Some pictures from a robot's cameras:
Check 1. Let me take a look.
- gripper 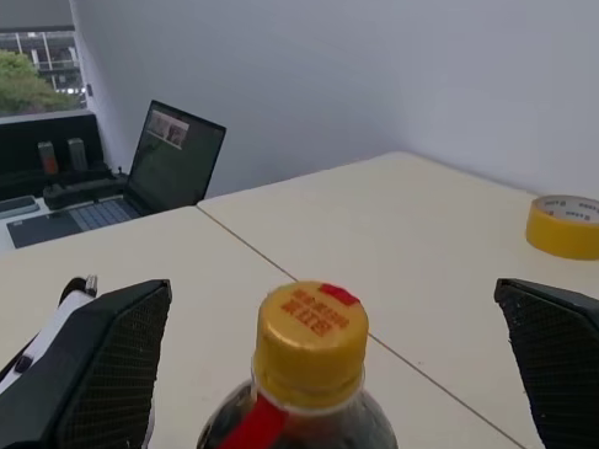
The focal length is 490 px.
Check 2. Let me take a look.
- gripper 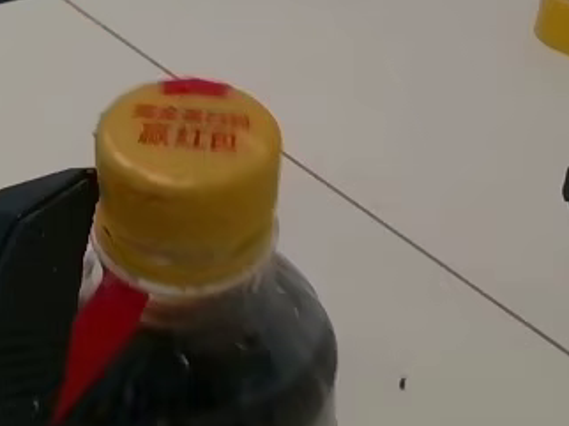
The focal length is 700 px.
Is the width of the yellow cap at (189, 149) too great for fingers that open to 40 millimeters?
no
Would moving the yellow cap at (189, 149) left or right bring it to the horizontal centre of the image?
right
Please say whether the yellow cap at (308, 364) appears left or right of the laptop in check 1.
right
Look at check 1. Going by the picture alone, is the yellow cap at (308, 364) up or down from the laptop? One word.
down
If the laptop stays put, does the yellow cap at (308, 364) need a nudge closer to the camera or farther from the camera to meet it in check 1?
farther
